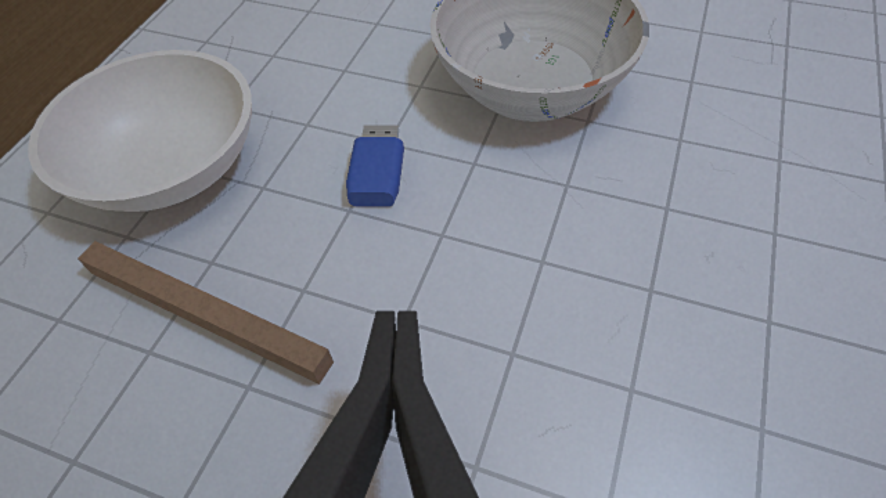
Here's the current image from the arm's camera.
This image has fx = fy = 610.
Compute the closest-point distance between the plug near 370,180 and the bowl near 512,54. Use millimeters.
28 millimeters
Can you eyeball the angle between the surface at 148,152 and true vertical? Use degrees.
90°
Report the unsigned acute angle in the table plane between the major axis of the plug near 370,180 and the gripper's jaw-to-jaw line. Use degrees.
86°
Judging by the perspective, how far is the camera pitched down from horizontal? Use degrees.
54°
